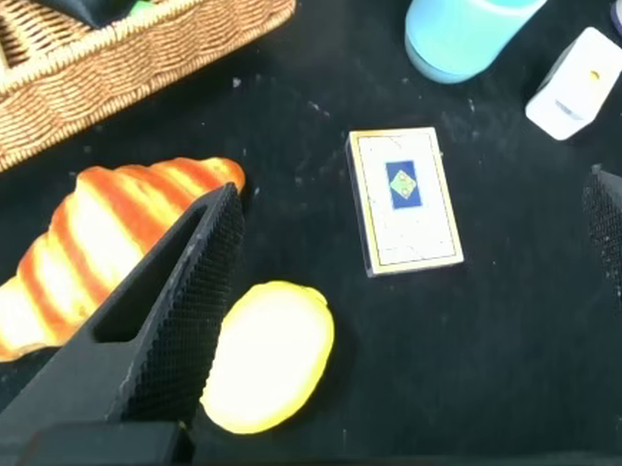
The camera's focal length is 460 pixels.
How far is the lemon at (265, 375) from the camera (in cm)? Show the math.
Physical size ~ 7.3 cm
Edge pixels: (249, 433), (292, 283)
Size in the image = sqrt((292 - 249)**2 + (433 - 283)**2) = 156 px
Depth = focal length * physical size / size in the image = 460 * 7.3 / 156 = 21.5 cm
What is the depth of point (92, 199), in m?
0.230
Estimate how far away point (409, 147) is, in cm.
31.8
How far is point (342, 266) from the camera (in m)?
0.298
